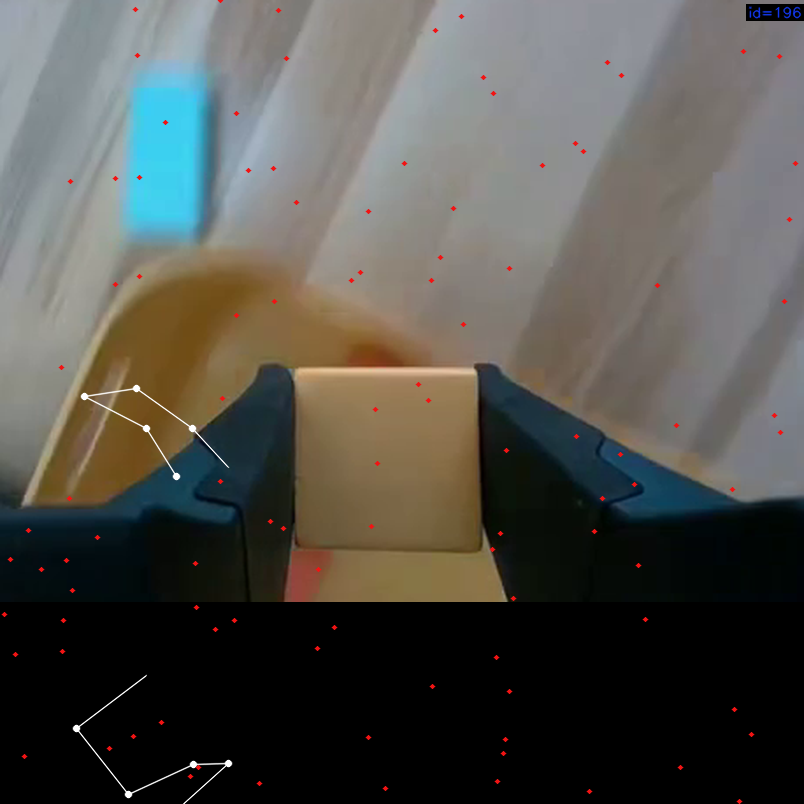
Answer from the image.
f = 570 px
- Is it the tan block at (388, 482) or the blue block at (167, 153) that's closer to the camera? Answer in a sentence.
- The tan block is in front.
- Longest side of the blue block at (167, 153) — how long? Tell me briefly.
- Around 2.9 in, longest side.
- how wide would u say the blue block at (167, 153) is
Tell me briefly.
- About 1.4 in, judging by the image.
